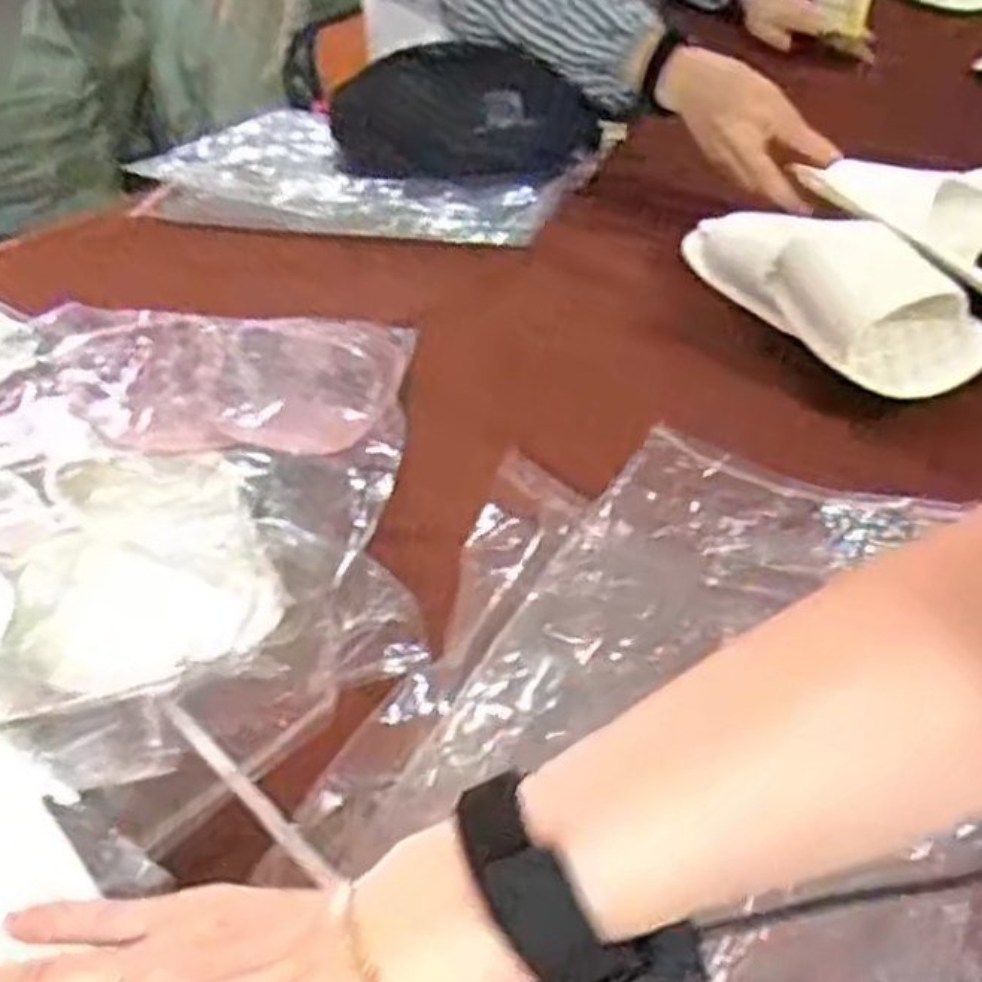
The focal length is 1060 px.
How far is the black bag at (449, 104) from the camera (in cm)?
100.0
